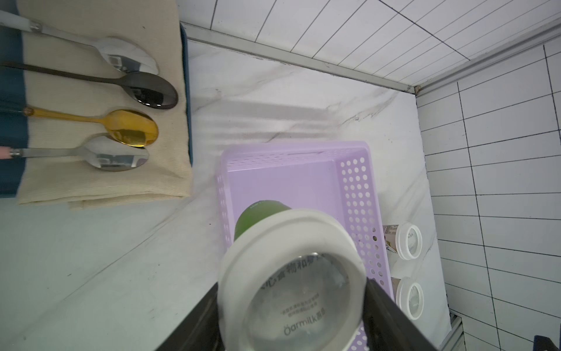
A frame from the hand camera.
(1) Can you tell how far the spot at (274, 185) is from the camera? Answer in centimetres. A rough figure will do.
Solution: Approximately 32 centimetres.
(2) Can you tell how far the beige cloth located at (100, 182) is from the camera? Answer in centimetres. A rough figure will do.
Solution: Approximately 19 centimetres.
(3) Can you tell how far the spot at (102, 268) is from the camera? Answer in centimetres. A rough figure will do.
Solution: Approximately 21 centimetres.
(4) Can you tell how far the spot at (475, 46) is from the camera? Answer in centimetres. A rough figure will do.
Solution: Approximately 47 centimetres.
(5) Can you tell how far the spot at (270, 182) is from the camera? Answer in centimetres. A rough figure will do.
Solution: Approximately 32 centimetres.
